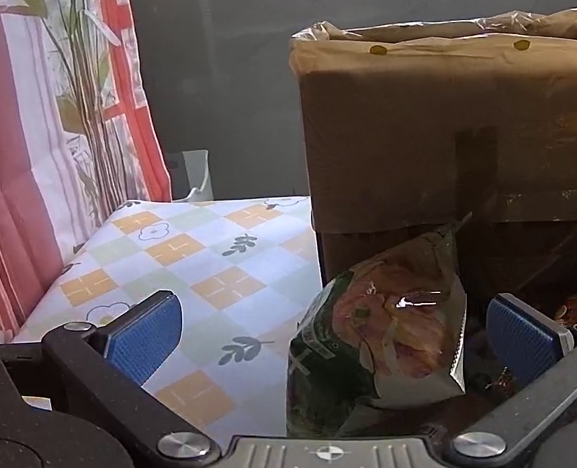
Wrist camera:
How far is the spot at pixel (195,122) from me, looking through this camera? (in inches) 62.6 in
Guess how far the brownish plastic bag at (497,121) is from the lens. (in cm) 29.4 cm
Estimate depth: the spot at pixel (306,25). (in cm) 144.4 cm
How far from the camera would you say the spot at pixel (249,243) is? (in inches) 21.7 in
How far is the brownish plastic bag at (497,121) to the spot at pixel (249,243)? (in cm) 32.1 cm
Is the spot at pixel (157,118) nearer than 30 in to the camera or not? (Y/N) N
